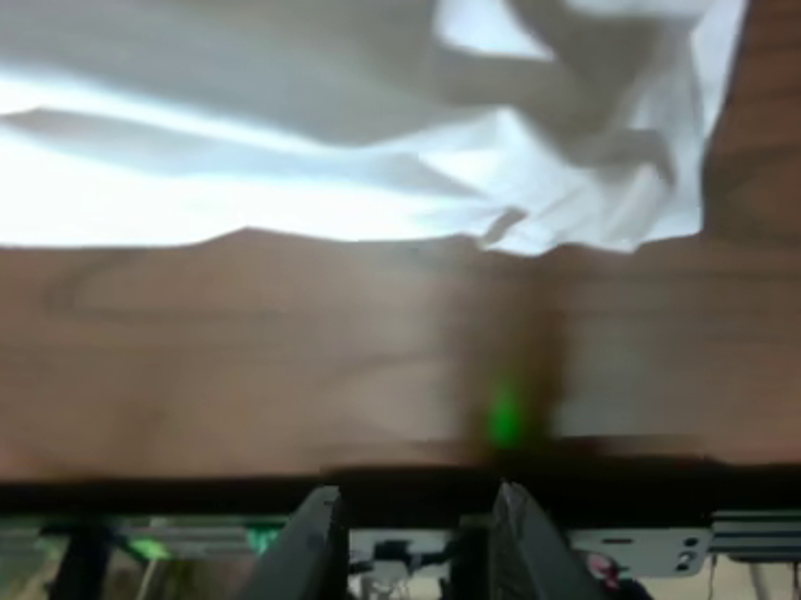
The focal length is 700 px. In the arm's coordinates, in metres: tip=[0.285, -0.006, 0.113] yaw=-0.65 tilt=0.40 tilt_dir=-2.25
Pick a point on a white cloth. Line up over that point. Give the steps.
White cloth: pixel (46, 137)
Where the gripper would land: (429, 55)
Gap right in the image ≈ -0.105 m
Gap up in the image ≈ -0.019 m
Image right, in the arm's axes = (cos(yaw), sin(yaw)) = (cos(-0.65), sin(-0.65)) = (0.796, -0.605)
Image up, in the arm's axes = (-sin(yaw), cos(yaw)) = (0.605, 0.796)
Move = gap right × image right + gap up × image up = -0.105 × (0.796, -0.605) + (-0.019) × (0.605, 0.796) = (-0.095, 0.048) m
New position = tip + move = (0.285, -0.006) + (-0.095, 0.048) = (0.190, 0.042) m
Length of the move = √((-0.095)² + 0.048²) = 0.106 m
Lined up already (within 0.02 m)? 0.106 ≥ 0.02, so no
